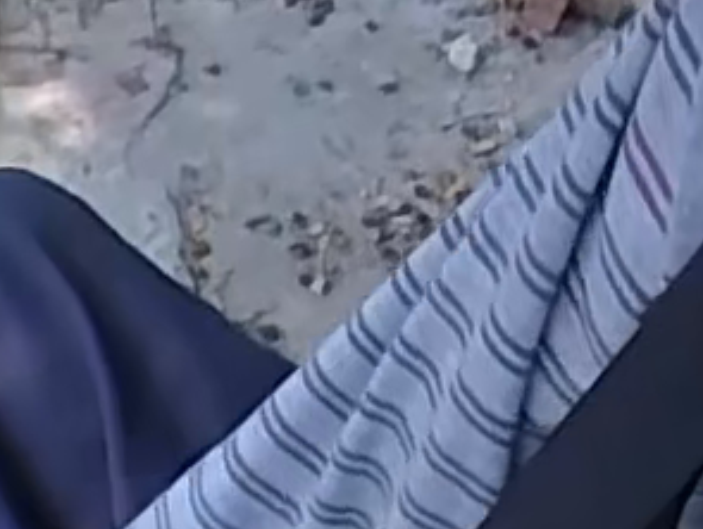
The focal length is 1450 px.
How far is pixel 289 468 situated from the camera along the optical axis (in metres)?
0.49

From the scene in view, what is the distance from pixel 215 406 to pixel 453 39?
0.92 meters

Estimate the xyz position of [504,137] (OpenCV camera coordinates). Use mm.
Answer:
(149, -125, 1430)

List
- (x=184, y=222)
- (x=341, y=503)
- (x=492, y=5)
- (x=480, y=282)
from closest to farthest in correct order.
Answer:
(x=480, y=282) → (x=341, y=503) → (x=184, y=222) → (x=492, y=5)

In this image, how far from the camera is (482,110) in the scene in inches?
57.10

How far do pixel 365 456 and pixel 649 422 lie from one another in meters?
0.13

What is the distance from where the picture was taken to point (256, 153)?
1363 millimetres

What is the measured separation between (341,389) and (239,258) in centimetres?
80.0

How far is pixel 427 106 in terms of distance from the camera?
144.3 cm

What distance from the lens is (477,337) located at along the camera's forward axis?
42.7cm

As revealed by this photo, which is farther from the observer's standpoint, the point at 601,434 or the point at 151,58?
the point at 151,58

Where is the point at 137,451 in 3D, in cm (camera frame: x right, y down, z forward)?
(-9.4, 8.2, 63.7)

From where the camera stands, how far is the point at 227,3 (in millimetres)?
1478

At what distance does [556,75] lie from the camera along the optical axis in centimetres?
150.3

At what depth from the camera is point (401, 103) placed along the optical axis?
1438 mm

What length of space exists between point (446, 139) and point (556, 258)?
1024 mm

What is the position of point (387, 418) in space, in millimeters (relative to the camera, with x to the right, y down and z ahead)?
(11, 49, 465)

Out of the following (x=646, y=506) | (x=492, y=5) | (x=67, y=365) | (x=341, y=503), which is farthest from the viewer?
(x=492, y=5)

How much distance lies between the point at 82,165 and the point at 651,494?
3.264 ft

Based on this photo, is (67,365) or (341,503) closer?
(341,503)

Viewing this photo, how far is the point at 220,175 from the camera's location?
1.33 m

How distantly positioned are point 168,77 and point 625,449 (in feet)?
3.52

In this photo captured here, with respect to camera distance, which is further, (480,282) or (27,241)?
(27,241)
